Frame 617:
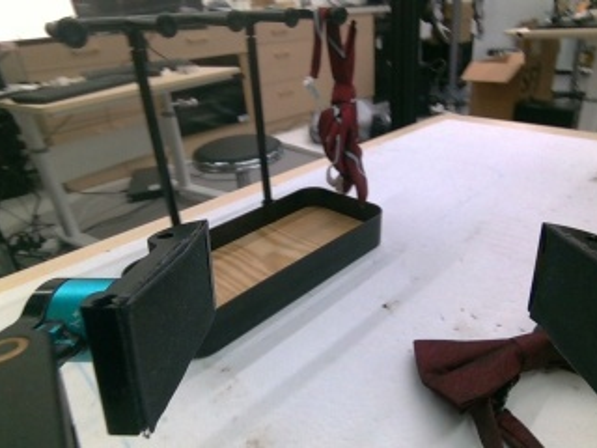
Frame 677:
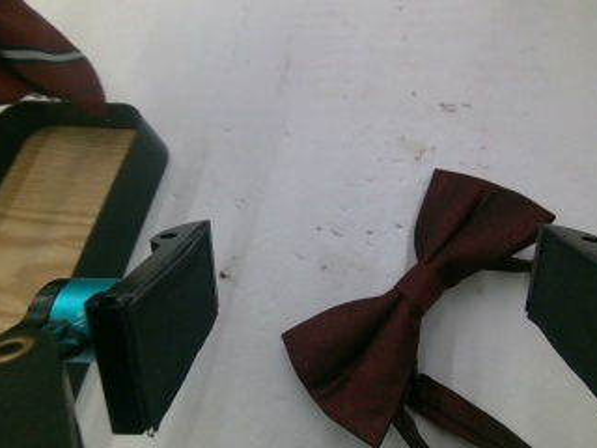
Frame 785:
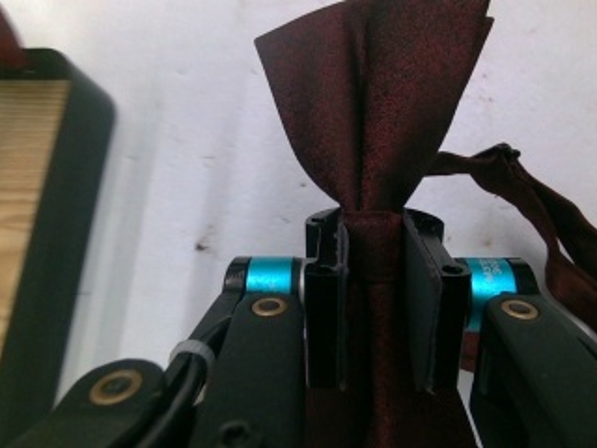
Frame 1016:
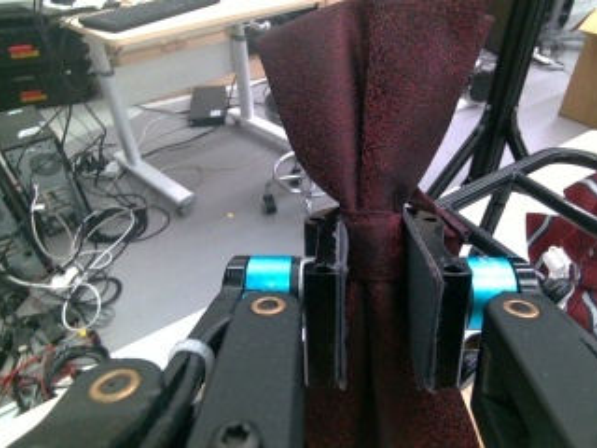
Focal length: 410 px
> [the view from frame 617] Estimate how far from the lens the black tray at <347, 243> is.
1 foot
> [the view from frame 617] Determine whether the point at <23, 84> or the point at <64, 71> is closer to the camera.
The point at <23, 84>
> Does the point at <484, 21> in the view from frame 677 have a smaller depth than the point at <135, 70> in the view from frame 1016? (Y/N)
Y
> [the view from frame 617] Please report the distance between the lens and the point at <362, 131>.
9 feet
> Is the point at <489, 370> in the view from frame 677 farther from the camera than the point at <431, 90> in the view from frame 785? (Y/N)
Y
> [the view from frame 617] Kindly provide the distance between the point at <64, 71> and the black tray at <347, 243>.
8 feet
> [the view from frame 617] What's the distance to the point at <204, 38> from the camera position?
8 feet
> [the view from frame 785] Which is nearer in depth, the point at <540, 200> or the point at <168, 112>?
The point at <540, 200>
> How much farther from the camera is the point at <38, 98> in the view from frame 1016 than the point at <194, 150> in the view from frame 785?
7 feet
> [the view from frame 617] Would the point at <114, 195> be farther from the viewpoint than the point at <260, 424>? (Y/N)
Y
